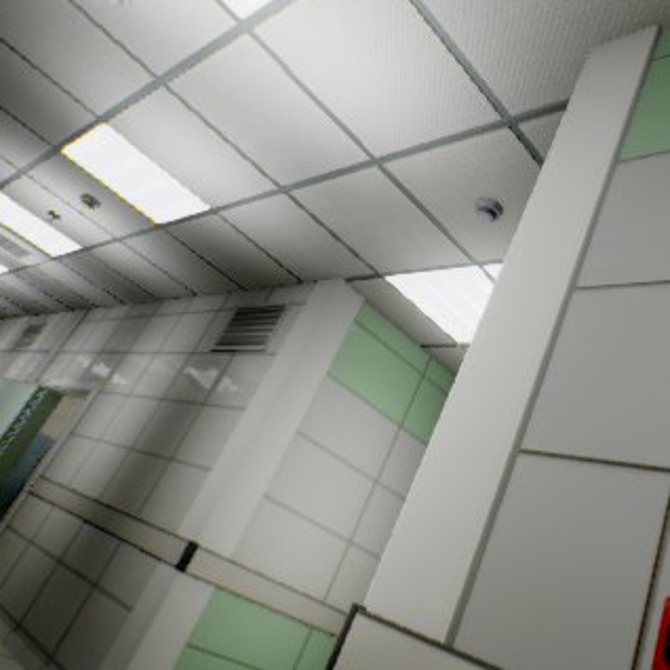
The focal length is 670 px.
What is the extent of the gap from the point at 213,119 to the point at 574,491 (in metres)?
3.49

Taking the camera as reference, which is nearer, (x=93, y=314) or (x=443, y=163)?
(x=443, y=163)

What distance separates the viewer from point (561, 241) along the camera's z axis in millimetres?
1953

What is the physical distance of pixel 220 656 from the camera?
4.98 meters

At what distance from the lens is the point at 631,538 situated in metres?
1.35

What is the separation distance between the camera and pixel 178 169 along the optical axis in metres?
5.12

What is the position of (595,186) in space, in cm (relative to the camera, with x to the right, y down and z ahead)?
(82, -47, 197)

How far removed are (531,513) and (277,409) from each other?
12.2 ft

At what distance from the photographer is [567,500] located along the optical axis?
1.51m

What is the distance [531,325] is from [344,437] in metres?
3.84

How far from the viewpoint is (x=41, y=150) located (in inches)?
235

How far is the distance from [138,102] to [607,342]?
149 inches

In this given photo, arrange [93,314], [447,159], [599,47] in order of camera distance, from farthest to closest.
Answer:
[93,314]
[447,159]
[599,47]

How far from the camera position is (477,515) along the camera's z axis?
1646 millimetres

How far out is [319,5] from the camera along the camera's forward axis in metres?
2.98

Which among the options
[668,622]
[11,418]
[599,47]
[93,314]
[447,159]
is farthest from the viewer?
[93,314]

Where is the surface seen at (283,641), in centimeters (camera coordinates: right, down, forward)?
(-31, 217, 526)

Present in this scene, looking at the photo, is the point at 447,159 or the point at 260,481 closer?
the point at 447,159

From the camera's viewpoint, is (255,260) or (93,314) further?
(93,314)

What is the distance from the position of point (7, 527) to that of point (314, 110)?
5710 mm

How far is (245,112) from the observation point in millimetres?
4037

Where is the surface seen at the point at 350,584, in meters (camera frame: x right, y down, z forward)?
(0.18, 1.93, 5.61)

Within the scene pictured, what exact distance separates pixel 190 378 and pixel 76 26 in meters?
3.25
